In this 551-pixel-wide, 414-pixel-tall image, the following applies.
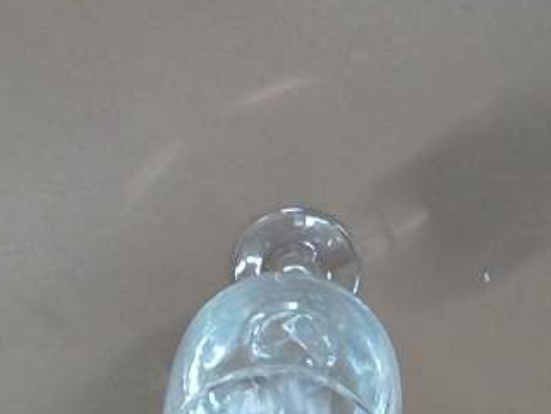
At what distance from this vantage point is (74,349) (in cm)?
38.3

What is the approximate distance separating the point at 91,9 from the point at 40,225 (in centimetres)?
11.9

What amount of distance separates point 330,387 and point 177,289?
207 mm

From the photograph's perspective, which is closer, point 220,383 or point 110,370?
point 220,383

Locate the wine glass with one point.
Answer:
(282, 406)

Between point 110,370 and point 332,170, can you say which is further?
point 110,370

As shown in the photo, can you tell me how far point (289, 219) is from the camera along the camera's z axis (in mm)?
360

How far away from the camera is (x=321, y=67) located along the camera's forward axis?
345 mm

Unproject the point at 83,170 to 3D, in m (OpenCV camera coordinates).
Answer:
(-0.103, -0.019, 0.363)

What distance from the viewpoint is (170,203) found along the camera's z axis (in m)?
0.364

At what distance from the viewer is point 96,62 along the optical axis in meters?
0.352

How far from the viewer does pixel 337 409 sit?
0.586 feet

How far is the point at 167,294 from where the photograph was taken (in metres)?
0.374

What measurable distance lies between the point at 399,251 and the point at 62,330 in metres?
0.195

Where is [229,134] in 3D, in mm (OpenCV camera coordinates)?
(-24, -38, 355)

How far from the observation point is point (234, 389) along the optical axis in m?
0.179

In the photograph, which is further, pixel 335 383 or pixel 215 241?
pixel 215 241

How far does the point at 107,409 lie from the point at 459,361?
206mm
